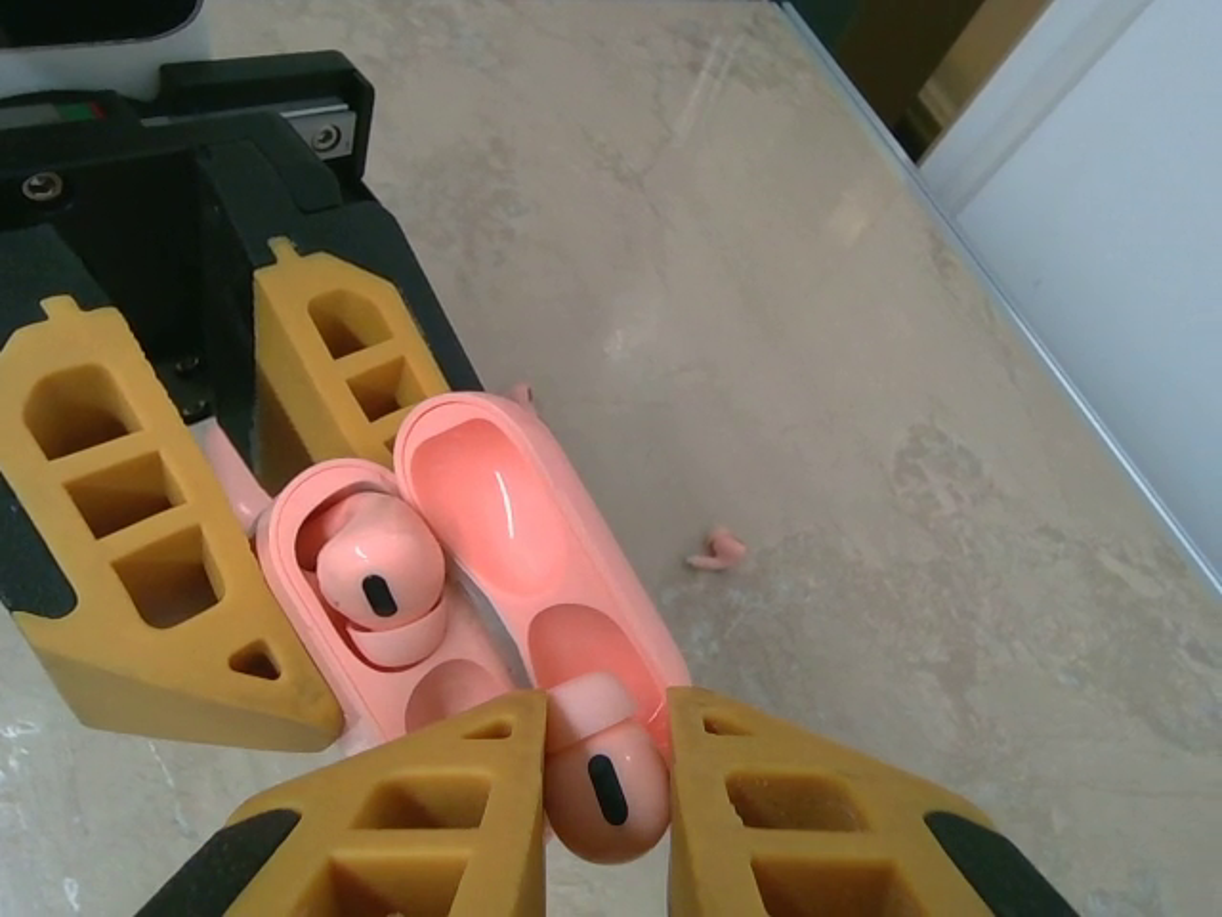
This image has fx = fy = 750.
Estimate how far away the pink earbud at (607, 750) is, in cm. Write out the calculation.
Actual span ≈ 2.1 cm
Endpoints: (607, 673), (607, 862)
Apparent span = 862 - 673 = 189 px
Distance from the camera = focal length × actual span / apparent span = 750 × 2.1 / 189 = 8.3 cm
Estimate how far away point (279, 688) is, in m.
0.095
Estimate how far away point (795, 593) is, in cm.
41.9
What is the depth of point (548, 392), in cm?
43.6
